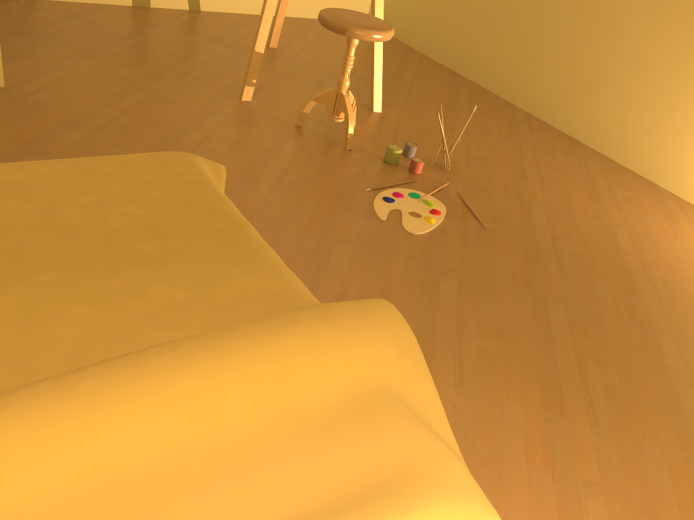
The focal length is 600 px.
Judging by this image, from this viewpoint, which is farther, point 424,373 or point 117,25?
point 117,25

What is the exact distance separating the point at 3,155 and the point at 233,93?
1.26m

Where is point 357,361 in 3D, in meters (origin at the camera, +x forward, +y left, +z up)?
(1.01, -0.02, -0.17)

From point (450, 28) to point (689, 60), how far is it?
5.81ft

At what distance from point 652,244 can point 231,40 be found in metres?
2.78

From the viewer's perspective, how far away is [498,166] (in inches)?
122

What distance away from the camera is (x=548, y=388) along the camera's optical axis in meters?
1.75

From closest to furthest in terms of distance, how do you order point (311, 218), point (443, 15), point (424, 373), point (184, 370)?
point (184, 370), point (424, 373), point (311, 218), point (443, 15)

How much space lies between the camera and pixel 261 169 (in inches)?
98.2

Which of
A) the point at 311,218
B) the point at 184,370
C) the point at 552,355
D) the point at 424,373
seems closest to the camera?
the point at 184,370

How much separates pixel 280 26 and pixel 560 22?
1744 millimetres

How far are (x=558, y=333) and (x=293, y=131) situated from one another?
1.58 metres

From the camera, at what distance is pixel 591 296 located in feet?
7.33

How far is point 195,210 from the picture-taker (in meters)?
1.33

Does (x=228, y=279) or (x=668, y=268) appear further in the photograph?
(x=668, y=268)

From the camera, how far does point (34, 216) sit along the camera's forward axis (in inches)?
46.7

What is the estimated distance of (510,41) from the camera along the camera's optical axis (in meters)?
4.02

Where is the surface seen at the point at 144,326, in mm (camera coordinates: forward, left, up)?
(1006, 339, -112)

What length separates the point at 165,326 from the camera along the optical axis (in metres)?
1.02

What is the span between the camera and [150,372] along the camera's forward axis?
0.84 metres

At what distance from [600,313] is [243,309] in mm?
1519

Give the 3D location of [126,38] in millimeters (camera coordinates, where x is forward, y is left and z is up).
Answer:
(3467, 1273, 1277)
